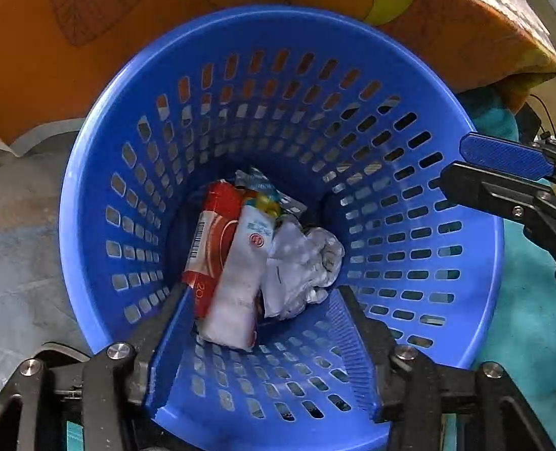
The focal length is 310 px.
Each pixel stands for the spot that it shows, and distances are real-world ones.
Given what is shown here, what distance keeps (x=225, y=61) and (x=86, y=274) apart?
0.473 feet

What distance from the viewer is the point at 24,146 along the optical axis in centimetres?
20.9

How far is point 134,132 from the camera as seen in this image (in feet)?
0.49

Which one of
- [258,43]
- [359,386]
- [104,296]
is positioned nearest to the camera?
[359,386]

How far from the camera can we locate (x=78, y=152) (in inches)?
4.29

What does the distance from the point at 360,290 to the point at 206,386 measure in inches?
7.62

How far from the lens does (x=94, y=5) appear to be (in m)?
0.11

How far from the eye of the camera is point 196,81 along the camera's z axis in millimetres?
172

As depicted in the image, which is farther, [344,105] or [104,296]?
[344,105]

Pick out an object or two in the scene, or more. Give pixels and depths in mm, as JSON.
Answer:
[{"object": "red-and-white wrapper", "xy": [211, 247], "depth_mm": 276}, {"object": "blue perforated basket", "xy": [450, 247], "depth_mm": 209}, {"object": "white packet", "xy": [240, 276], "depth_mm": 269}]

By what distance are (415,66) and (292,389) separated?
0.23m

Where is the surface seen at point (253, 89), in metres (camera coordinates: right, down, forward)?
(-0.018, -0.102, 0.217)

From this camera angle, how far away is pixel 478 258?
179mm

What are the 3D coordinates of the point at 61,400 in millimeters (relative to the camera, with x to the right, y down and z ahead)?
(-55, 47, 57)

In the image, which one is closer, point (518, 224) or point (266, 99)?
point (266, 99)

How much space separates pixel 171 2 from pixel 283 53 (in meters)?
0.08

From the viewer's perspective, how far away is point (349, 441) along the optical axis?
0.12 metres

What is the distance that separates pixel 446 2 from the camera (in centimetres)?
15.1
